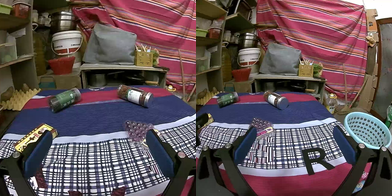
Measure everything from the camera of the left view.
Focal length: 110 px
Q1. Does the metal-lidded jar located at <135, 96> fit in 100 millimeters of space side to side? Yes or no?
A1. yes

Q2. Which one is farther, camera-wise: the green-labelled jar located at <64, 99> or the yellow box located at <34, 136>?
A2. the green-labelled jar

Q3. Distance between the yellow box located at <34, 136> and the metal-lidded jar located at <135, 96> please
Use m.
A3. 0.360 meters

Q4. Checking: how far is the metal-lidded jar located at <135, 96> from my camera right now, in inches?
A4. 16.1 inches

